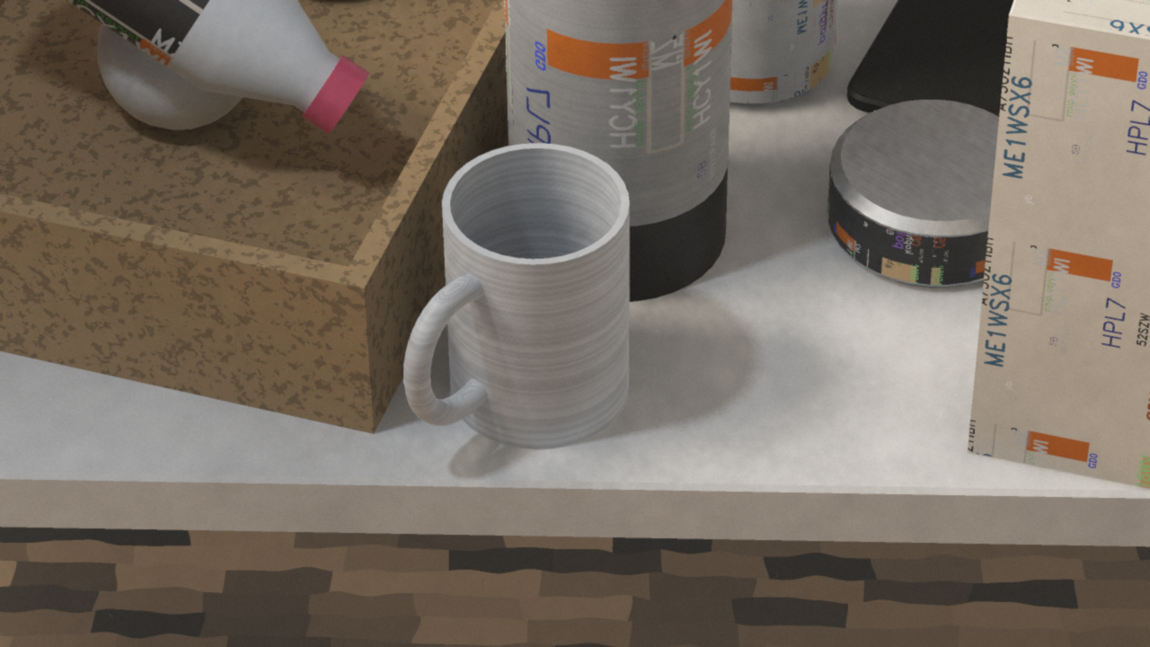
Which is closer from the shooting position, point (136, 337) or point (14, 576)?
point (136, 337)

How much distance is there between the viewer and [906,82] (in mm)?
1467

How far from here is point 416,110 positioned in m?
1.464

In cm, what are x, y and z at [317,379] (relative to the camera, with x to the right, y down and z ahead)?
(-9.8, 2.1, 131.2)

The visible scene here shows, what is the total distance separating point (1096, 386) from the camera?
1270mm

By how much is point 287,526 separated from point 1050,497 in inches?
11.44

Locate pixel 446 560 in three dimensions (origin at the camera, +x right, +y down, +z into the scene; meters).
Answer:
(-0.092, 0.170, 2.469)

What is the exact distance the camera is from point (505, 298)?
1.266 metres

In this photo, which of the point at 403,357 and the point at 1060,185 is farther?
the point at 403,357

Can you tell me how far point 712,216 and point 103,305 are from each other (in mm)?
244

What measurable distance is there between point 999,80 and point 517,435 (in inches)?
11.60

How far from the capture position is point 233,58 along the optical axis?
136.2cm

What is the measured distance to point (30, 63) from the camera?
1.490 m

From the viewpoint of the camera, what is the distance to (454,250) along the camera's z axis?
1.270 m

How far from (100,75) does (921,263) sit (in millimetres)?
370

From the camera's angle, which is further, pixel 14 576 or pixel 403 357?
pixel 14 576

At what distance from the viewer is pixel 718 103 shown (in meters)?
1.338
